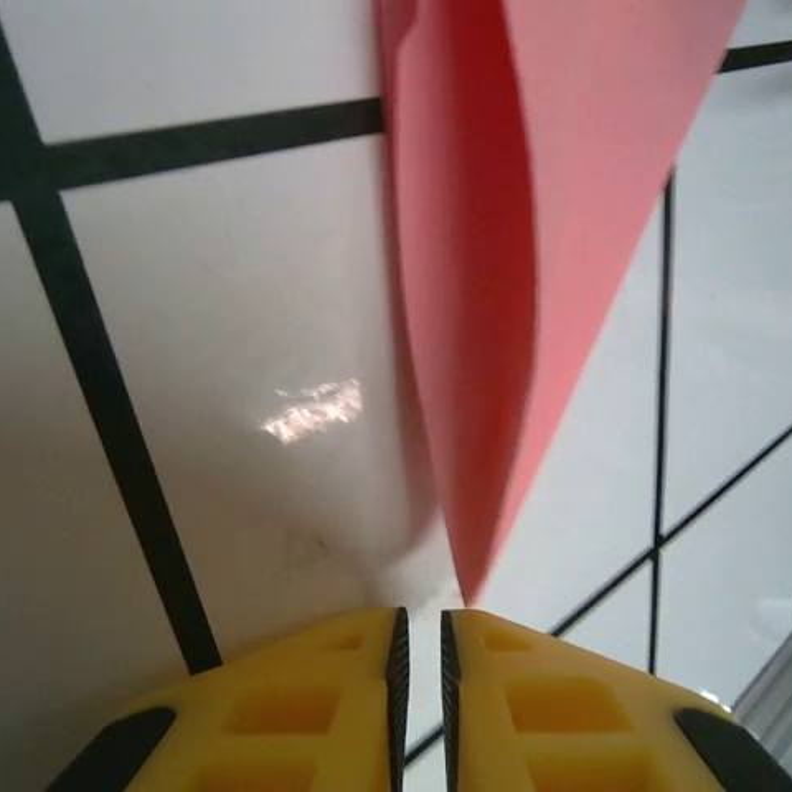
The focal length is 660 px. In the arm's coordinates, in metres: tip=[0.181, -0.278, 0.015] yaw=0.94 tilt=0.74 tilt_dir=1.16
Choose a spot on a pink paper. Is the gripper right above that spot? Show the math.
Pink paper: pixel (538, 116)
Where the gripper would land: (393, 614)
Gap right in the image ≈ 0.023 m
Gap up in the image ≈ 0.071 m
Image right, in the arm's axes = (cos(yaw), sin(yaw)) = (cos(0.94), sin(0.94)) = (0.590, 0.808)
Image up, in the arm's axes = (-sin(yaw), cos(yaw)) = (-0.808, 0.590)
Move = gap right × image right + gap up × image up = 0.023 × (0.590, 0.808) + 0.071 × (-0.808, 0.590) = (-0.044, 0.060) m
Target = tip + move = (0.181, -0.278) + (-0.044, 0.060) = (0.137, -0.218) m
Length of the move = √((-0.044)² + 0.060²) = 0.074 m
Lined up (within 0.02 m)? 0.074 ≥ 0.02, so no
